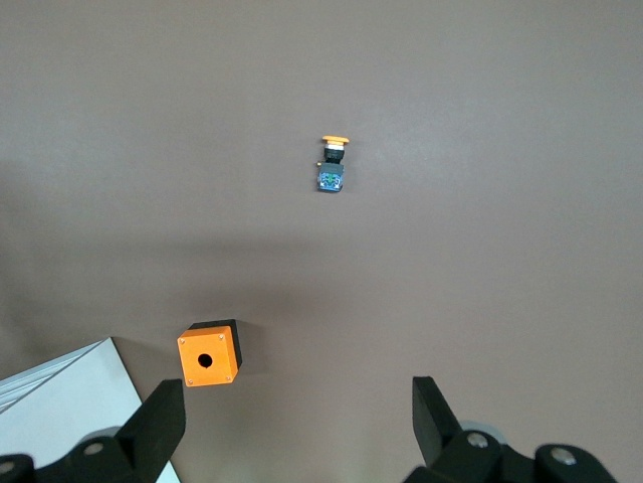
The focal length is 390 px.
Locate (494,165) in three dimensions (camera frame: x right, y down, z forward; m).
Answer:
(0.253, -0.115, 0.573)

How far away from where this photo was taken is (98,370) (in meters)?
0.577

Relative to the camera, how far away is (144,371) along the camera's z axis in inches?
25.30

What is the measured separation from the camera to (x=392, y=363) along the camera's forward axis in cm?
62.7

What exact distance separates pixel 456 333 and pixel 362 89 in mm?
401

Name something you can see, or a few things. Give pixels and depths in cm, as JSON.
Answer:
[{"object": "orange-yellow-capped button", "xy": [333, 166], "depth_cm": 55.3}]

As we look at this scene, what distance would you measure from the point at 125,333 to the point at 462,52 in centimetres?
67.6

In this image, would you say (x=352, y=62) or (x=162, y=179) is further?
(x=162, y=179)

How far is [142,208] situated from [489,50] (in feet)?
1.856

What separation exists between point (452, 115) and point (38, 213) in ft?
2.148

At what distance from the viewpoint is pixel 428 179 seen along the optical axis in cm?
58.0

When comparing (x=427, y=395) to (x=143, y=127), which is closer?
(x=427, y=395)

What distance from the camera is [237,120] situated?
57.6 centimetres

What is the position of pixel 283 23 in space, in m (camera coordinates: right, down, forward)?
(-0.057, -0.314, 0.552)

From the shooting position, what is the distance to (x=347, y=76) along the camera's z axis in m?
0.561

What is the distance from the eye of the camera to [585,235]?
0.584m

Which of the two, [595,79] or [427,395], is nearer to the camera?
[427,395]

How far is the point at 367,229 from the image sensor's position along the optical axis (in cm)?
59.4
